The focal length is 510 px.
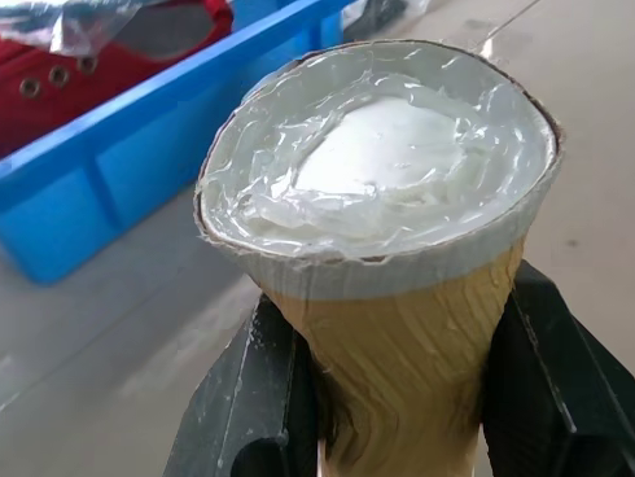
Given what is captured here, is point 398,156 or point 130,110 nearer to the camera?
point 398,156

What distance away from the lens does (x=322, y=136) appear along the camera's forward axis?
0.076 meters

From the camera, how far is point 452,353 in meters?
0.065

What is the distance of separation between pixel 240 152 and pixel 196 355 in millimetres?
140

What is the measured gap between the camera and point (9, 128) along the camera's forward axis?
0.247 meters

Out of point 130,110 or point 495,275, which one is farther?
point 130,110

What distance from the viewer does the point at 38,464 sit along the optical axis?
0.168 m

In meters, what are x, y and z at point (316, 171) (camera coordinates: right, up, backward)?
(0.000, 0.009, -0.071)

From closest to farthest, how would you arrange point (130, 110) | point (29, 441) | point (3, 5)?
point (29, 441)
point (130, 110)
point (3, 5)

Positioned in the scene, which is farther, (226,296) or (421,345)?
(226,296)

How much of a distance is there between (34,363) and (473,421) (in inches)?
7.15

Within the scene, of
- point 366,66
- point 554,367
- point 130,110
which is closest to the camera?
point 554,367

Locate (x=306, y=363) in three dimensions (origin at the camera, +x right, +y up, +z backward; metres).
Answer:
(-0.001, -0.017, -0.070)

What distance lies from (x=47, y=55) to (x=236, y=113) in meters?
0.209

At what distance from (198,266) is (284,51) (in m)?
0.129

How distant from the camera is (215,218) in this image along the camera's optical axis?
6.9 cm

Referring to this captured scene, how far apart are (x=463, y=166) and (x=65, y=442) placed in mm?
168

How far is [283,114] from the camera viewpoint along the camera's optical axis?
0.080 m

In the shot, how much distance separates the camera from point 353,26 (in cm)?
37.9

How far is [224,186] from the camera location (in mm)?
73

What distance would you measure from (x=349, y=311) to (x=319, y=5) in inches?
10.65

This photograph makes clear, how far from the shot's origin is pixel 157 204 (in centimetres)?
26.3

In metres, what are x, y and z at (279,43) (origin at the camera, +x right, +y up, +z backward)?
(-0.020, 0.103, -0.273)
